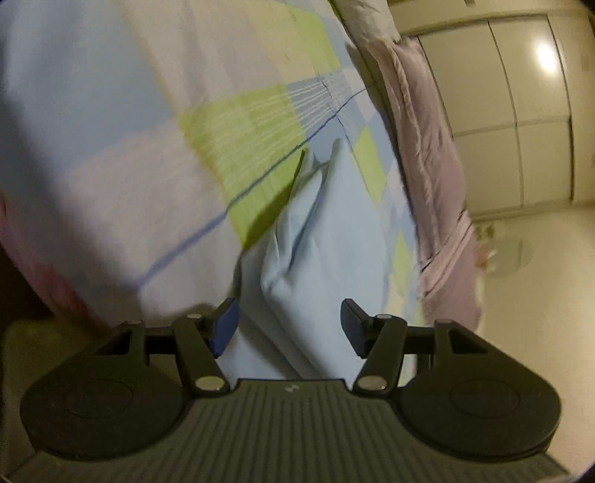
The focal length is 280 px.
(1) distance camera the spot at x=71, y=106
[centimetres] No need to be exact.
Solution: I'd estimate 10 centimetres.
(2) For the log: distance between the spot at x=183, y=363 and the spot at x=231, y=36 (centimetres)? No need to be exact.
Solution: Estimated: 27 centimetres.
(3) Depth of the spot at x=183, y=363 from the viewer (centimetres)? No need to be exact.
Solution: The spot at x=183, y=363 sits about 7 centimetres away.
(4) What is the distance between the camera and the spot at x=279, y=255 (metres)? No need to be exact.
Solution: Depth: 0.20 metres.
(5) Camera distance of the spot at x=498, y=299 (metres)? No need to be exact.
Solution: The depth is 1.60 metres.
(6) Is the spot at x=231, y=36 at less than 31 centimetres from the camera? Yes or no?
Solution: yes
